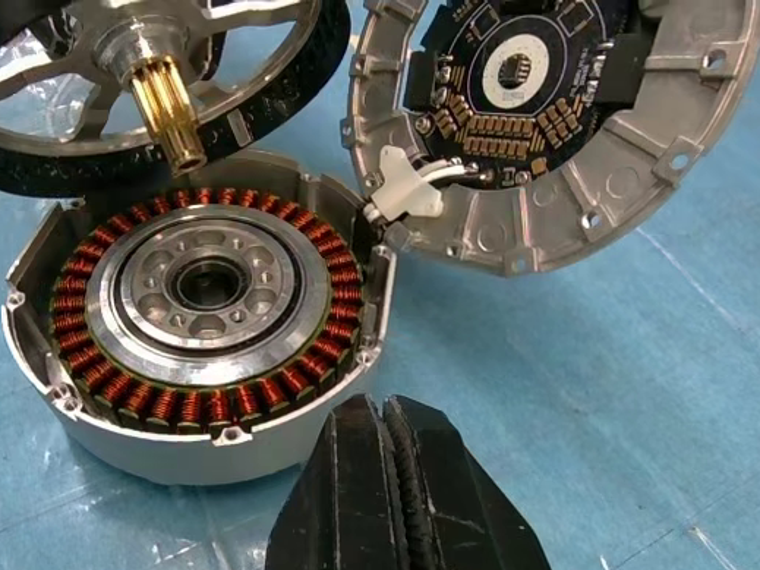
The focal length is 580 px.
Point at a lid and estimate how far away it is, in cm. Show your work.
Position in the image: (517, 142)
Opposite edges: (343, 137), (716, 137)
Span in the image = 716 − 343 = 373 px
Physical span ≈ 8.3 cm
Distance = focal length × physical span / span in the image = 580 × 8.3 / 373 = 12.9 cm
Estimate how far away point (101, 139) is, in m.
0.136
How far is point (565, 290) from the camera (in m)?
0.186
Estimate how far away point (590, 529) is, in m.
0.145
